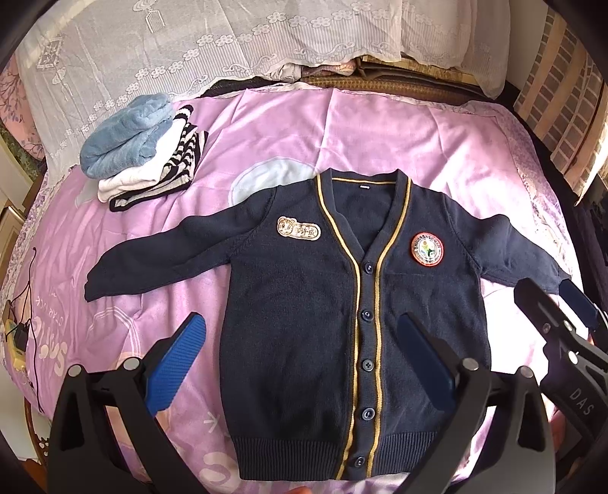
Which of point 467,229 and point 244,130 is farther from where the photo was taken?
point 244,130

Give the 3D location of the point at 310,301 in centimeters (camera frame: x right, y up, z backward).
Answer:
(1.1, -6.1, -27.2)

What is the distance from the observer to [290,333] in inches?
10.05

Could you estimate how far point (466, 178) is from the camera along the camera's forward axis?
1.210 ft

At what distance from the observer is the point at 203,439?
18.9cm

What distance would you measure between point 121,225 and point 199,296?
0.808 ft

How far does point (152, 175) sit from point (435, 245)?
47.4cm

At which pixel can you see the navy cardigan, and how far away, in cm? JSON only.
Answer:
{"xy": [304, 323], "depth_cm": 26.1}

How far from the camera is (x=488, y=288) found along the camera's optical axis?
0.258 metres

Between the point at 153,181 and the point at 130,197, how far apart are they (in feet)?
0.316

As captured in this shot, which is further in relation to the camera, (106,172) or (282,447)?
(106,172)

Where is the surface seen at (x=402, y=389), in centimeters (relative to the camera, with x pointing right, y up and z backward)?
(11.3, -15.5, -20.8)

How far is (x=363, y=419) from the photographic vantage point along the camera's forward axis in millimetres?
185

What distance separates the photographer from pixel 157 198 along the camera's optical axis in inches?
15.34

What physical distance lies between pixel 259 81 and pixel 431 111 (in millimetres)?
512

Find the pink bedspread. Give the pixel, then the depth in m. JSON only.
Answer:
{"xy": [380, 133], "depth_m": 0.432}

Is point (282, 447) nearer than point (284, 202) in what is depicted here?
Yes

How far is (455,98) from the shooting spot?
20.68 inches

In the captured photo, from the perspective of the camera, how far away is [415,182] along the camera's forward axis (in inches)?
14.58
